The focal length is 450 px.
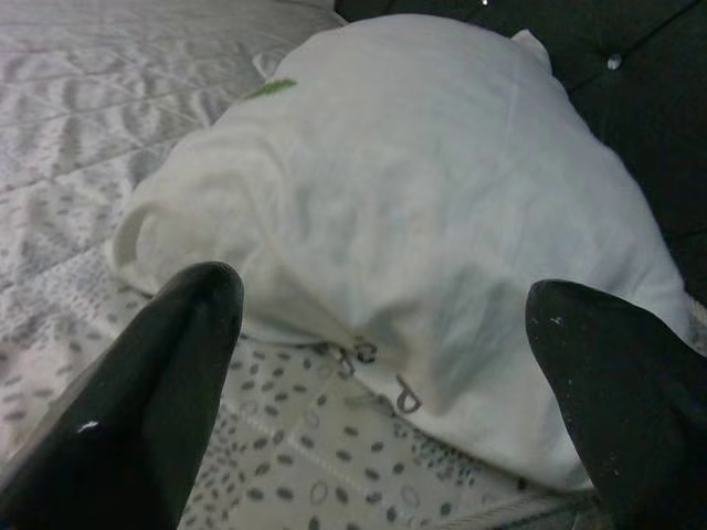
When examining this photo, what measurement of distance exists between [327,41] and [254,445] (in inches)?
13.09

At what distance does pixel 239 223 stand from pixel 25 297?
15.2 centimetres

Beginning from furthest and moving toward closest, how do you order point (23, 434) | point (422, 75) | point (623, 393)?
point (422, 75) > point (23, 434) > point (623, 393)

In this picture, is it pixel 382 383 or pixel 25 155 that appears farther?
pixel 25 155

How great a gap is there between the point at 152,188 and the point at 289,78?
0.126 meters

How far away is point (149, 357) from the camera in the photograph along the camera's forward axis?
63 millimetres

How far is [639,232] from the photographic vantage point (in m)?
0.237

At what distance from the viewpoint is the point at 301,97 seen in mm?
292

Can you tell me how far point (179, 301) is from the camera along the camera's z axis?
7.6 centimetres

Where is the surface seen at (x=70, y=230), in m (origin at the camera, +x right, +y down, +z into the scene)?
(-0.221, -0.025, 0.340)

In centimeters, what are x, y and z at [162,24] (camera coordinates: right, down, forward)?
(-36.4, -44.2, 82.3)

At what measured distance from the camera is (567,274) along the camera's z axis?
21.7 centimetres

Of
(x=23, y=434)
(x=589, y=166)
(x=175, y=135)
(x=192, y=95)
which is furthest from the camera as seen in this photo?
(x=192, y=95)

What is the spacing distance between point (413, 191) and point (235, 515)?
7.28 inches

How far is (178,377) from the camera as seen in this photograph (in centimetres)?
6.7

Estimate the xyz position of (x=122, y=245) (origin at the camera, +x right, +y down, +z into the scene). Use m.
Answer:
(-0.154, -0.012, 0.288)

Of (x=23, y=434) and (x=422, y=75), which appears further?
(x=422, y=75)

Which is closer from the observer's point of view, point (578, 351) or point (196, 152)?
point (578, 351)

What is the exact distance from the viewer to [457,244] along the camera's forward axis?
226 mm

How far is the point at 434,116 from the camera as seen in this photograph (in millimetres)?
272

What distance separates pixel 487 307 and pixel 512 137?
0.367ft

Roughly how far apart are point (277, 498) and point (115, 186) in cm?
31.0

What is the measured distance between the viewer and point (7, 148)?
402 mm
